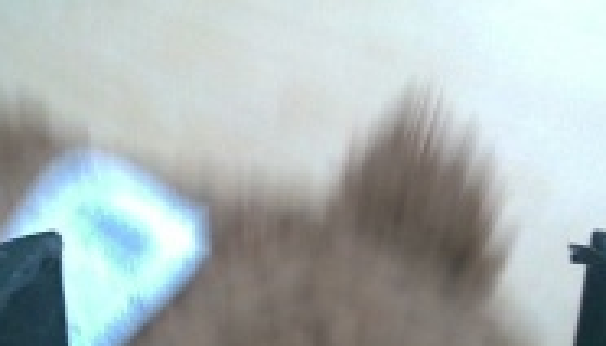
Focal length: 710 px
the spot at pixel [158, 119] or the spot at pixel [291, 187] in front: the spot at pixel [291, 187]
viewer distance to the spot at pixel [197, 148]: 0.388 m
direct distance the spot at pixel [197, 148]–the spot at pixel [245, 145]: 0.027 m
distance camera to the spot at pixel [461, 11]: 0.459 m
